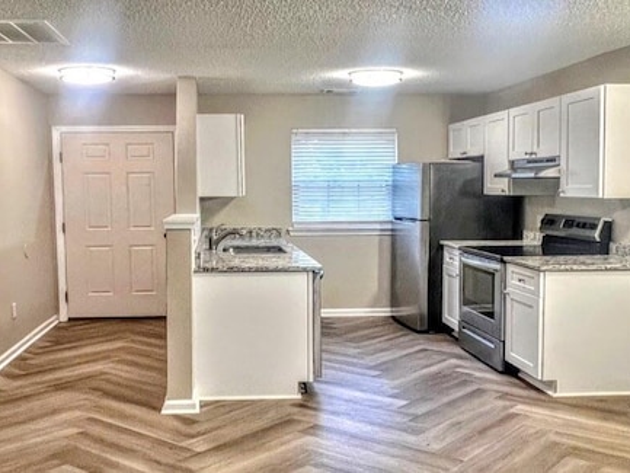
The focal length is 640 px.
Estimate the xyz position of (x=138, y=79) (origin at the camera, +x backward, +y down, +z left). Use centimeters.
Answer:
(-532, -132, 148)

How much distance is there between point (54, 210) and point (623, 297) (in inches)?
201

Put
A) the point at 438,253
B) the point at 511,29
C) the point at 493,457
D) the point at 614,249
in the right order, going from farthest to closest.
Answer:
1. the point at 438,253
2. the point at 614,249
3. the point at 511,29
4. the point at 493,457

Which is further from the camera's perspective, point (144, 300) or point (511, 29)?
point (144, 300)

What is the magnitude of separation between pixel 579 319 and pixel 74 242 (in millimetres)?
4721

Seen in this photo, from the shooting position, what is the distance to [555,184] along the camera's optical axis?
491cm

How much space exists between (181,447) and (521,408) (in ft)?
6.75

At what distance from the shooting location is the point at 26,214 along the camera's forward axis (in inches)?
217

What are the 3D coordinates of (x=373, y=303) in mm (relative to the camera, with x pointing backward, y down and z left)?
(-6616, 687, -593)

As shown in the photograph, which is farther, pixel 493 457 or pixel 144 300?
pixel 144 300

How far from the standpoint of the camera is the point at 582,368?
4173 mm

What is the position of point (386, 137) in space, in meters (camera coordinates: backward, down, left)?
(-6.53, -1.00, -0.72)

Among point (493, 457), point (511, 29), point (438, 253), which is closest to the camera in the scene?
point (493, 457)

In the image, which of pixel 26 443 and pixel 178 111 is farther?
pixel 178 111

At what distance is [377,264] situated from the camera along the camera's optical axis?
659 cm

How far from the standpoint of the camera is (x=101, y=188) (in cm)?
641

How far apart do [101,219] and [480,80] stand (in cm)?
388

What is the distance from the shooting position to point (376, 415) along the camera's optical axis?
3.80m

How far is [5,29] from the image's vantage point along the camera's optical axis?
3593 millimetres

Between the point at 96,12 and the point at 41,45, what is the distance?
3.11 ft

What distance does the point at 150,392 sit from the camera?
13.8 feet

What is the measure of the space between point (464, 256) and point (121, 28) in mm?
3143

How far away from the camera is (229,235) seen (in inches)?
242
